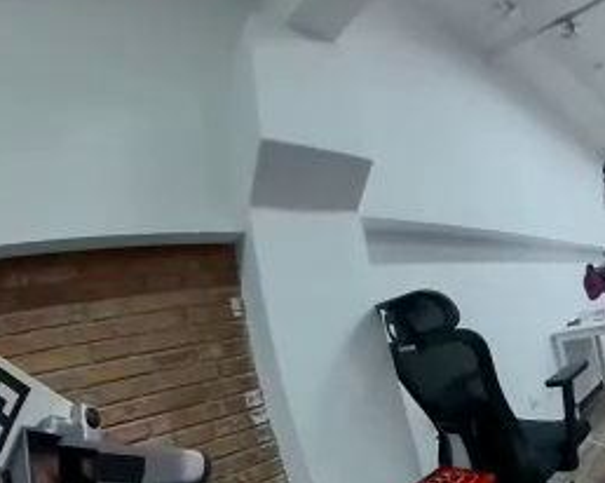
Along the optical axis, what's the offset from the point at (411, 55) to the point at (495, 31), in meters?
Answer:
0.33 metres
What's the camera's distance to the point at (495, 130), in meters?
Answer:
2.31 metres
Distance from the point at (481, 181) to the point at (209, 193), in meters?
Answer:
1.56 metres
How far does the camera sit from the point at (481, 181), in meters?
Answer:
1.98 metres
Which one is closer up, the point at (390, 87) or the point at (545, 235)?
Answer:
the point at (390, 87)
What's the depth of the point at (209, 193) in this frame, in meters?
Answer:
1.20 metres
